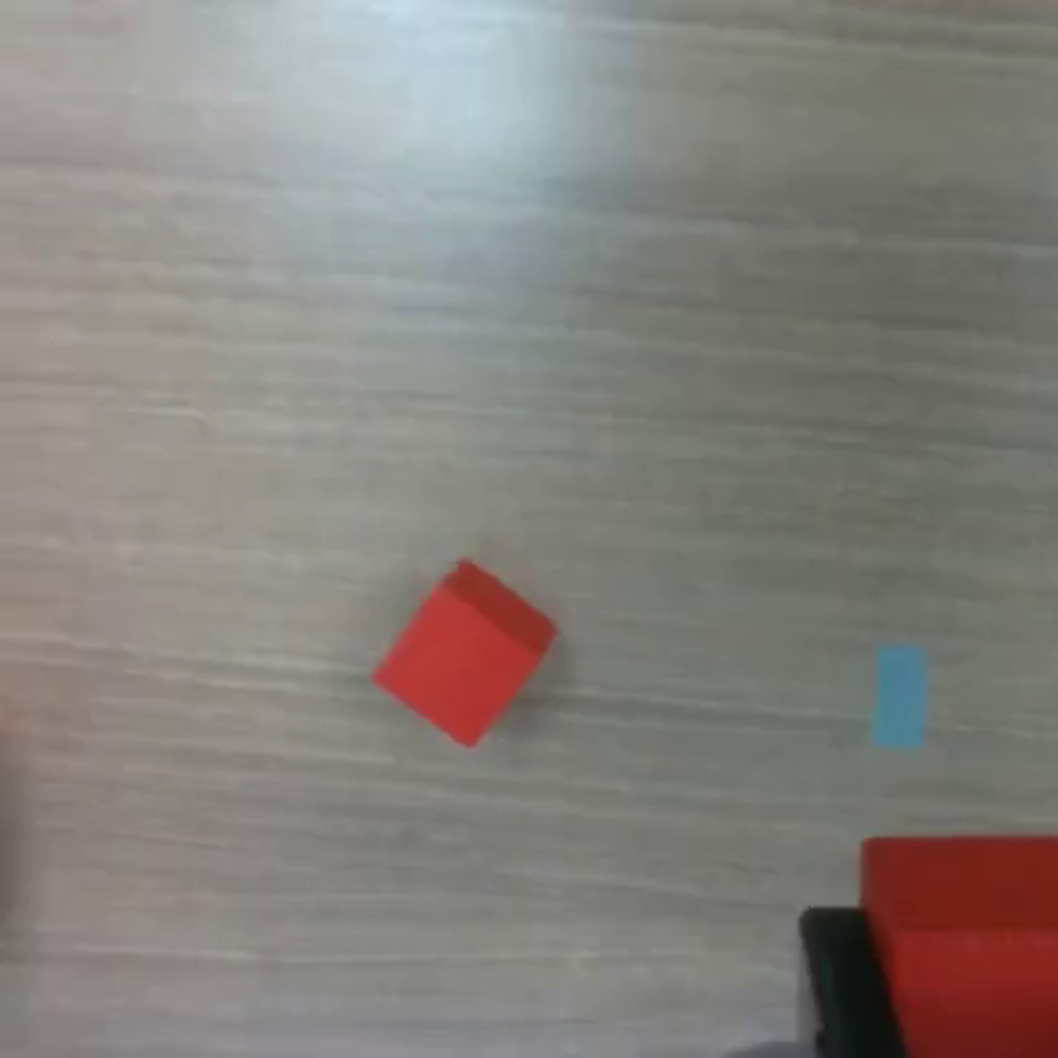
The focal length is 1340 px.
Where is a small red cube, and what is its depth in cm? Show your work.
Location: (477, 640)
Edge pixels: (424, 714), (510, 591)
Size in pixels = √((510 - 424)² + (714 - 591)²) = 150 px
Real size ≈ 3.2 cm
Depth = focal length · real size / size in pixels = 1340 · 3.2 / 150 = 28.6 cm
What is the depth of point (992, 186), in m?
0.276
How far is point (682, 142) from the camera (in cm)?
27.6
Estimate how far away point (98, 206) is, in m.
0.284
